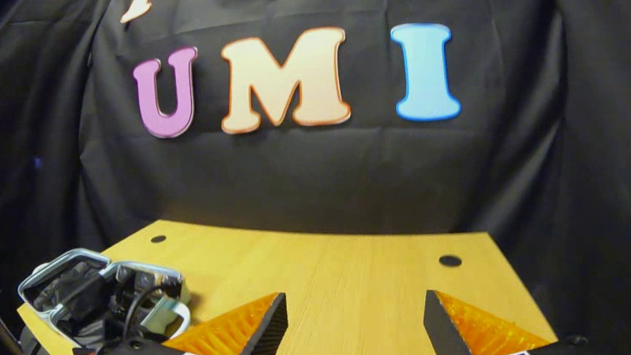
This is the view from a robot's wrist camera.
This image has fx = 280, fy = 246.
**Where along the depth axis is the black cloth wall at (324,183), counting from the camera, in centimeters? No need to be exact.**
~77 cm.

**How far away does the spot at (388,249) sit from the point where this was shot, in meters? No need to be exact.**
~0.66 m.

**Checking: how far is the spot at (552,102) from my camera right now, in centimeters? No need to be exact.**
~54 cm.

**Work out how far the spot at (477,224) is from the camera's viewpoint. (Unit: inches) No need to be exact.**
~28 in.

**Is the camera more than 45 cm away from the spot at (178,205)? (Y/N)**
Y.

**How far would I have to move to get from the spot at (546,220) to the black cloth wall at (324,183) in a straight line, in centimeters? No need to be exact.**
~73 cm.

